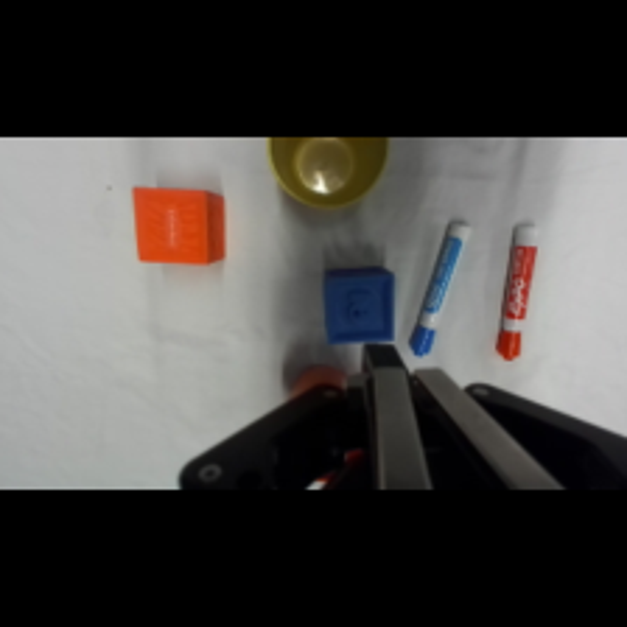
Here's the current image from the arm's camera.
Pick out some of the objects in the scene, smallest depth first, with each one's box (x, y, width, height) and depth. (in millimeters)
- orange block: [134, 188, 93, 75]; 265 mm
- blue block: [325, 269, 70, 75]; 282 mm
- yellow bowl: [269, 137, 120, 73]; 301 mm
- blue marker: [411, 221, 59, 137]; 304 mm
- red marker: [495, 227, 42, 134]; 307 mm

